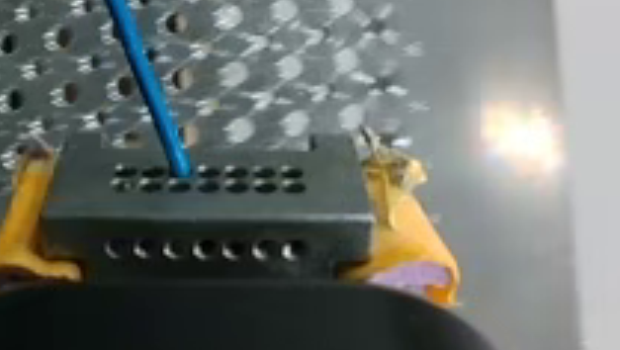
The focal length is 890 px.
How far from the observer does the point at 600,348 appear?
0.354 metres

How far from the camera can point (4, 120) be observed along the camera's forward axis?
306 mm

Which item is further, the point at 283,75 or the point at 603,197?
the point at 603,197

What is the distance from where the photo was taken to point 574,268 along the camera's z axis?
0.330 m

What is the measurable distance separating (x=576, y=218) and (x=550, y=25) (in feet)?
0.244

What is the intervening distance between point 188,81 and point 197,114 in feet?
0.040

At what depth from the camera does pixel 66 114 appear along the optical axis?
1.009 ft

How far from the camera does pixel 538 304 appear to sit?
33.0 centimetres

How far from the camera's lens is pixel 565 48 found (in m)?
0.337

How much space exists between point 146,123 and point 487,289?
0.442 ft

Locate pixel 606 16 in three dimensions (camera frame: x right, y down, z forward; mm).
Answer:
(107, -58, 338)

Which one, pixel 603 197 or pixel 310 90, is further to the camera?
pixel 603 197

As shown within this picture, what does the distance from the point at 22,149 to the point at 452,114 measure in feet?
0.504

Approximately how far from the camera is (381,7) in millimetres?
314

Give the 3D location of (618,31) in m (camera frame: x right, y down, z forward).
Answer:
(0.112, -0.053, 0.339)

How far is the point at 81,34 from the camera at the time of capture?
30.5 cm

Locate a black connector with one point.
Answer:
[203,200]
